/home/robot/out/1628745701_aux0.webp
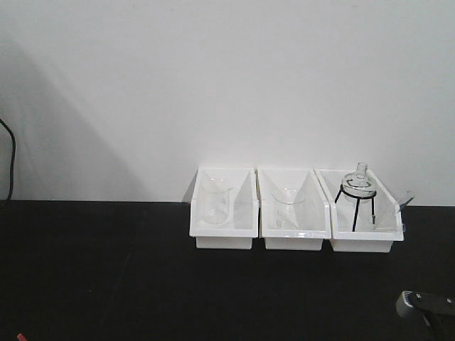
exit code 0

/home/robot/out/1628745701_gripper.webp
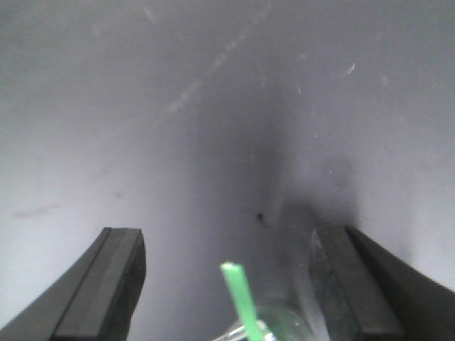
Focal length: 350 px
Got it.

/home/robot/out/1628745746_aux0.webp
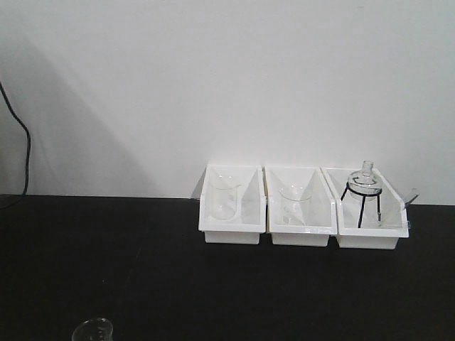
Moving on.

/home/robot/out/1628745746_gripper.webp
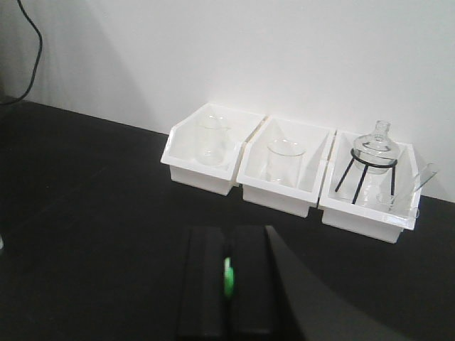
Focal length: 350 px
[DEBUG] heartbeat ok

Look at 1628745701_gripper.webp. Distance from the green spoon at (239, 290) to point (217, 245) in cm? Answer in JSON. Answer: {"estimate_cm": 2.9}
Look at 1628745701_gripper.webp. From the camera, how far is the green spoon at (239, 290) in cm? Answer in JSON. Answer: {"estimate_cm": 20.8}
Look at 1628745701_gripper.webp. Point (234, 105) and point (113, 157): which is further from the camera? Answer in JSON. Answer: {"estimate": "point (113, 157)"}
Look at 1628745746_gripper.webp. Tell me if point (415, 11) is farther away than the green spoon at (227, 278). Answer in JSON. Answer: {"estimate": true}
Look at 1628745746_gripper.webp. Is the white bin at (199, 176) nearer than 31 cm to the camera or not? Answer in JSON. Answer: {"estimate": false}
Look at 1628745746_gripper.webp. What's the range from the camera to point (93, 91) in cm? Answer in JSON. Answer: {"estimate_cm": 98.8}
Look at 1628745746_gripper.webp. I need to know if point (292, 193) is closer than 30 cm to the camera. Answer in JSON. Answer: {"estimate": false}
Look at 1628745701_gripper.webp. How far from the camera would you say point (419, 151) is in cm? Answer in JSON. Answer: {"estimate_cm": 18.3}
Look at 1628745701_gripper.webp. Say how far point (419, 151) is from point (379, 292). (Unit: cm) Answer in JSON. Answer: {"estimate_cm": 12.5}
